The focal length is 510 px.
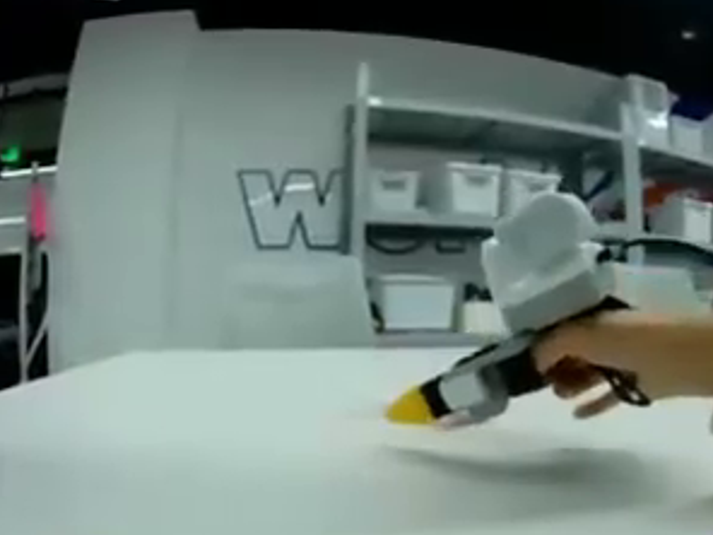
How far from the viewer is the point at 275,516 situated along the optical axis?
238mm

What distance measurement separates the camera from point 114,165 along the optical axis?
8.558 feet

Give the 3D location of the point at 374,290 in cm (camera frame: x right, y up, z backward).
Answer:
(9.6, -12.2, -275.5)

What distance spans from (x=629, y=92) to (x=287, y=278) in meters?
2.61

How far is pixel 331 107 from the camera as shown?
309.3 centimetres

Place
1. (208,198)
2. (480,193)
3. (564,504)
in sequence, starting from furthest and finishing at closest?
(208,198), (480,193), (564,504)

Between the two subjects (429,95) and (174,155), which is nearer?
(174,155)

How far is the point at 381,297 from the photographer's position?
8.667ft

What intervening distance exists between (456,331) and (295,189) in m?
1.24

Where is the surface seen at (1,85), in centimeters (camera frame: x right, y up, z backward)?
(-273.5, 148.2, -306.6)

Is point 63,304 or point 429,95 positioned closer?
point 63,304

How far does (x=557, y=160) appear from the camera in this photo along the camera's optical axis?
313.2cm

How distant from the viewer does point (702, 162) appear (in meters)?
2.70

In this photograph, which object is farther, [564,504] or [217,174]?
[217,174]

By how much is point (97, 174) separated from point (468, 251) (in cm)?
225.1

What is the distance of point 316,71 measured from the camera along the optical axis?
3.10 meters

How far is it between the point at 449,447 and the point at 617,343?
16.2 centimetres

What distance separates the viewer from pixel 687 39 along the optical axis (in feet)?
9.21

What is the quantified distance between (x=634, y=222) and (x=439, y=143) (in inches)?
48.00

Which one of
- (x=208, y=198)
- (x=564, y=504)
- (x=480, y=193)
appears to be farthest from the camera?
(x=208, y=198)

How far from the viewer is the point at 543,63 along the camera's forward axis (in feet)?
11.17

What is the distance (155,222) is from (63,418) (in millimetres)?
2386

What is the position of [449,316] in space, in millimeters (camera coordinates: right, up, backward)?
(488, -257, -2667)
